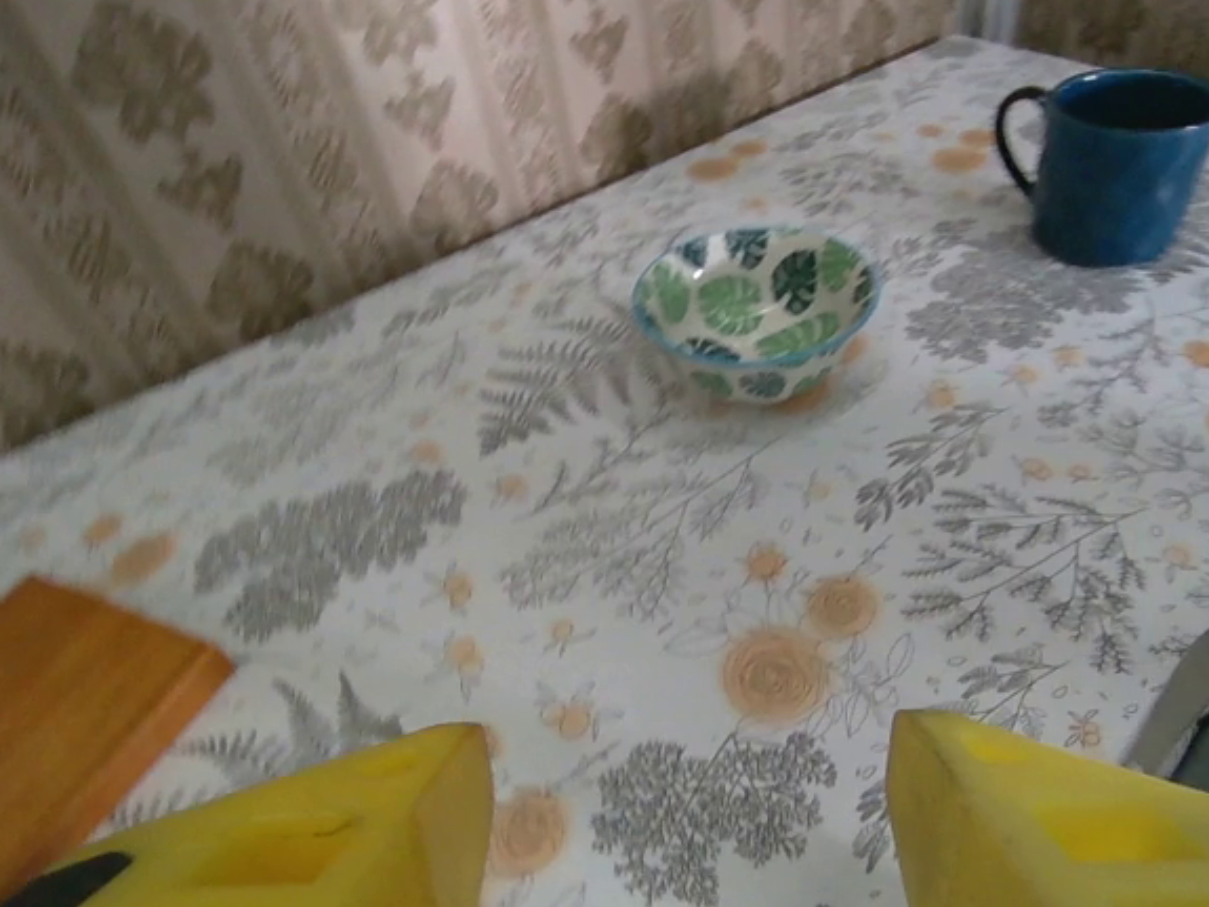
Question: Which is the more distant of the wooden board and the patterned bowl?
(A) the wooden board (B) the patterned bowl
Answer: B

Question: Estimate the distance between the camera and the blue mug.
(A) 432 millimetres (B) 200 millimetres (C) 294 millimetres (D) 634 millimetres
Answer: A

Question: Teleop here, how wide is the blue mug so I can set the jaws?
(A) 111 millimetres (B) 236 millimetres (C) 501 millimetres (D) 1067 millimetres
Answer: A

